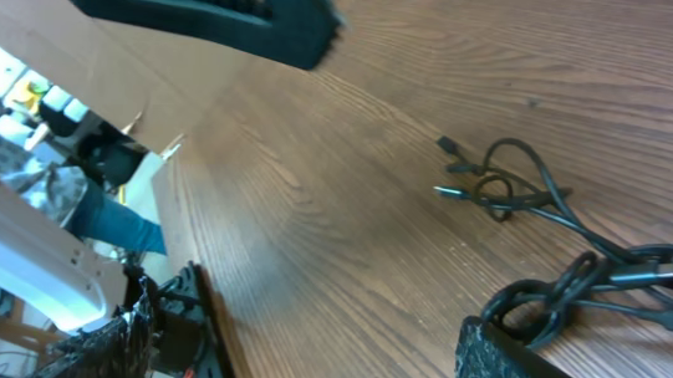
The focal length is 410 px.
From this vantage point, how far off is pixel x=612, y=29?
About 40.7cm
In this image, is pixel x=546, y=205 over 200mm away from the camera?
Yep
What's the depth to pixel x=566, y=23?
About 44.3cm
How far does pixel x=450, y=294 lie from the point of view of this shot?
About 36.4cm
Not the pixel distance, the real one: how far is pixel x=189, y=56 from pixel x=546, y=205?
About 76.7cm
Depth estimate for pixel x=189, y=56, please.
About 85.3cm
